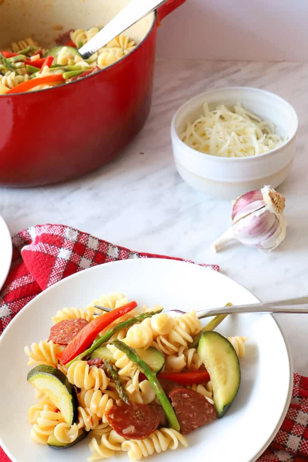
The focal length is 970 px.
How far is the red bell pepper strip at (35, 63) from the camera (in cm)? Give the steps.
Opposite edges: (24, 62), (45, 60)
Real span ≈ 2.3 cm
Apparent span = √((45 - 24)² + (62 - 60)²) = 21 px
Depth = focal length · real span / apparent span = 970 · 2.3 / 21 = 106.2 cm
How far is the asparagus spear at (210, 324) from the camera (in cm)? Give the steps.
Opposite edges: (231, 305), (190, 346)
Real span ≈ 4.9 cm
Apparent span = √((231 - 190)² + (346 - 305)²) = 58 px
Depth = focal length · real span / apparent span = 970 · 4.9 / 58 = 81.9 cm
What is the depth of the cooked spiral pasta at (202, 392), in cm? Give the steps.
Opposite edges: (191, 386), (213, 403)
Real span ≈ 2.2 cm
Apparent span = √((213 - 191)² + (403 - 386)²) = 28 px
Depth = focal length · real span / apparent span = 970 · 2.2 / 28 = 76.2 cm
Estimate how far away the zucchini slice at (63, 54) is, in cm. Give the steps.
Opposite edges: (48, 55), (80, 56)
Real span ≈ 3.8 cm
Apparent span = √((80 - 48)² + (56 - 55)²) = 32 px
Depth = focal length · real span / apparent span = 970 · 3.8 / 32 = 115.2 cm
